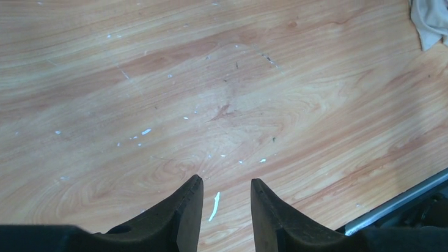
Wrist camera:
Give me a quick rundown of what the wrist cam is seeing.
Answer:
The camera is looking down at a wood-grain surface with small light and dark scraps scattered over it. Two black gripper fingers come in from the bottom edge, and a light grey cloth-like item sits partly in view at the top right. Something dark with a pale rim is cut off at the bottom right.
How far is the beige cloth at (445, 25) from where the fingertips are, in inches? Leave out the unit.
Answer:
13.2
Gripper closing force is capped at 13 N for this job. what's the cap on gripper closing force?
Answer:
It's capped at 13 N.
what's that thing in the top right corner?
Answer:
It looks like a piece of light grey or beige cloth, partly out of frame.
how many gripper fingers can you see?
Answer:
Two
